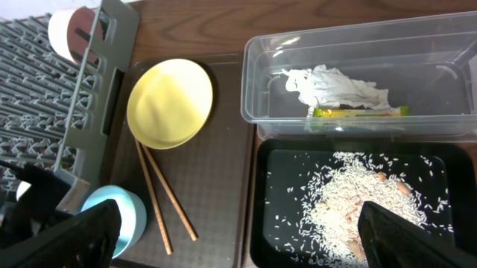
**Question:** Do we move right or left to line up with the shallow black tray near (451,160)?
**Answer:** Right.

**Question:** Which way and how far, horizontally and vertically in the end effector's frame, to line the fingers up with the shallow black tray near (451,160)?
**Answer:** 29.1 cm right, 9.8 cm down.

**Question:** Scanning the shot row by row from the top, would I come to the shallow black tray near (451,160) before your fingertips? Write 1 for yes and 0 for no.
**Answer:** 1.

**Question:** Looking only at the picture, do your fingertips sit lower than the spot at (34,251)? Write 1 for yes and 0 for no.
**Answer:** 0.

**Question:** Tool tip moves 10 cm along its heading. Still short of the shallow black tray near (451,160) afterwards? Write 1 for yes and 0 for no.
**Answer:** 1

